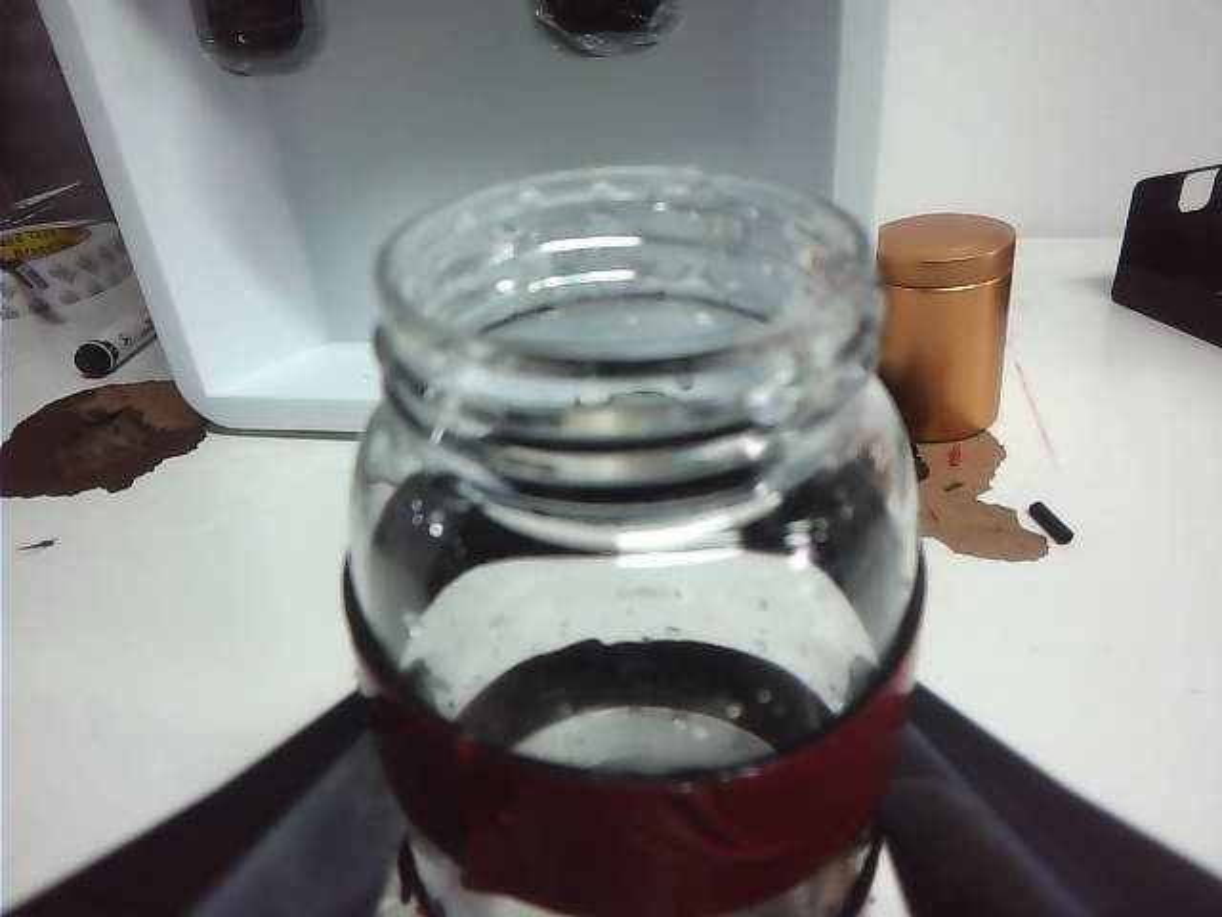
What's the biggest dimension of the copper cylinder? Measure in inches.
3.0
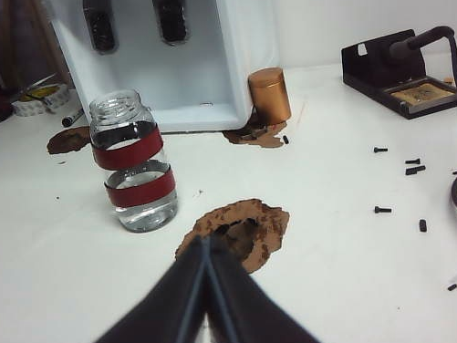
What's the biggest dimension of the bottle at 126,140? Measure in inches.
5.3
